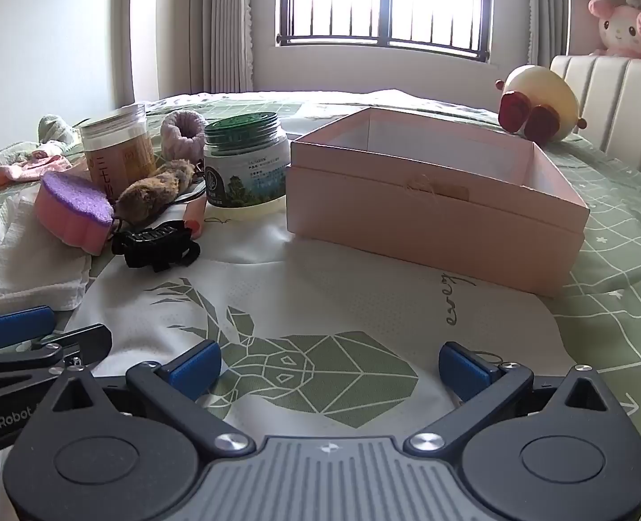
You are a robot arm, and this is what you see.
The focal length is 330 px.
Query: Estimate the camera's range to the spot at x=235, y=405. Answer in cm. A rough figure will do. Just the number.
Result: 12
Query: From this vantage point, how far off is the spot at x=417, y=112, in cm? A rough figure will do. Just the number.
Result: 76
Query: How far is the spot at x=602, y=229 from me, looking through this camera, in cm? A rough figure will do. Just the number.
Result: 25
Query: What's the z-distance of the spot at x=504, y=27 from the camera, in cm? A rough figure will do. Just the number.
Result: 144
